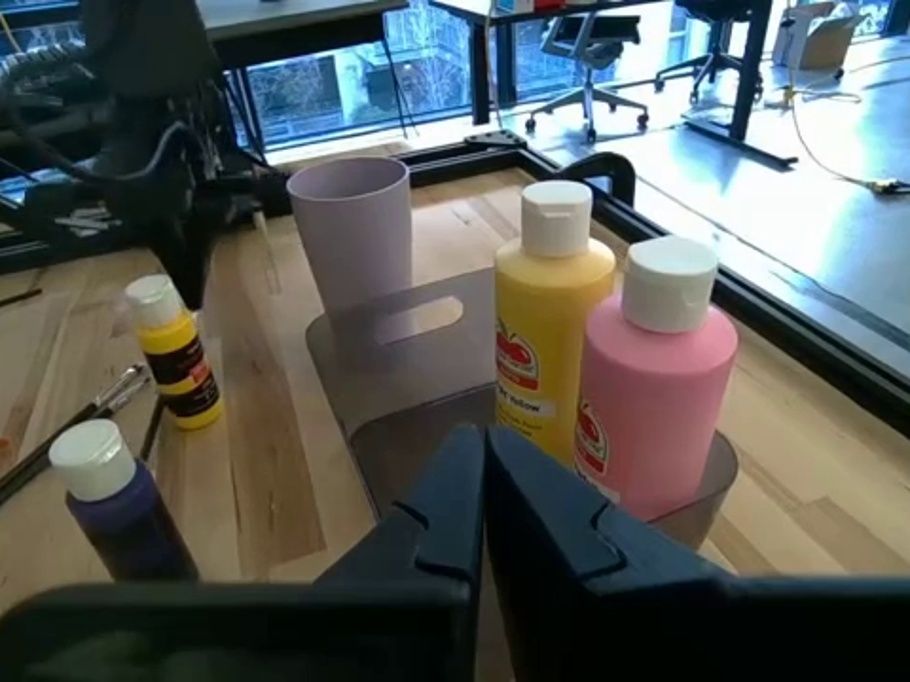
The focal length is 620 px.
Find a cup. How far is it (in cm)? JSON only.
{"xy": [336, 237], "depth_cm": 37.1}
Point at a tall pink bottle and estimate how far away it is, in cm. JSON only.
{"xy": [660, 343], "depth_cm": 19.4}
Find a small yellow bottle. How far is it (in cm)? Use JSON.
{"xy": [167, 334], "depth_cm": 35.8}
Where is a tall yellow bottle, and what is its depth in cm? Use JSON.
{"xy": [556, 266], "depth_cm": 24.1}
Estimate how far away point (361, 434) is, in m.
0.378
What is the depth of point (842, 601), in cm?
3.4
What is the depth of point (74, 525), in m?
0.339
